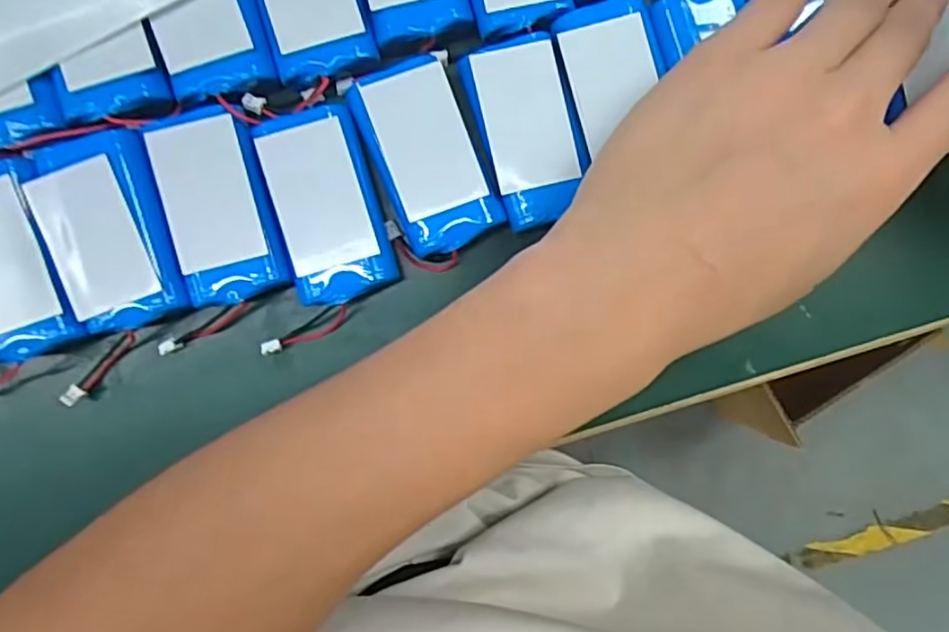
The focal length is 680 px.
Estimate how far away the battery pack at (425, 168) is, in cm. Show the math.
Edges: (388, 68), (462, 248)
Actual size ≈ 7.0 cm
Apparent size = √((462 - 388)² + (248 - 68)²) = 195 px
Depth = focal length × actual size / apparent size = 680 × 7.0 / 195 = 24.4 cm
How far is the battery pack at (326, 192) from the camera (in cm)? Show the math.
Edges: (297, 112), (354, 299)
Actual size ≈ 7.1 cm
Apparent size = √((354 - 297)² + (299 - 112)²) = 195 px
Depth = focal length × actual size / apparent size = 680 × 7.1 / 195 = 24.8 cm
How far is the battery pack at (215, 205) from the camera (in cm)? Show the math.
Edges: (186, 112), (245, 300)
Actual size ≈ 7.0 cm
Apparent size = √((245 - 186)² + (300 - 112)²) = 197 px
Depth = focal length × actual size / apparent size = 680 × 7.0 / 197 = 24.2 cm
